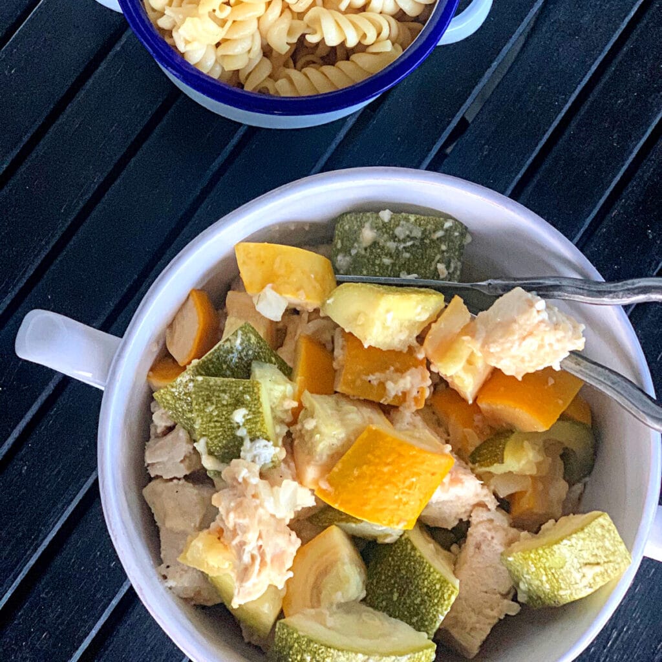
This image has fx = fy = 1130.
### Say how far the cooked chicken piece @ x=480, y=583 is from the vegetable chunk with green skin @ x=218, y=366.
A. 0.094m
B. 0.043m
A

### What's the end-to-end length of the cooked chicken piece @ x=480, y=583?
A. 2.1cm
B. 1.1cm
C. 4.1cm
C

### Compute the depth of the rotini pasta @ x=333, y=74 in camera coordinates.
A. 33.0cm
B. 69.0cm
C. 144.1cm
A

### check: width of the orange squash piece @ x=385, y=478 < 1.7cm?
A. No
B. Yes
A

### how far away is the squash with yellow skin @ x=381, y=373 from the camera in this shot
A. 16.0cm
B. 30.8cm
B

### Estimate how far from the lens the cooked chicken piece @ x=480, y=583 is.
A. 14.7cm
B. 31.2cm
B

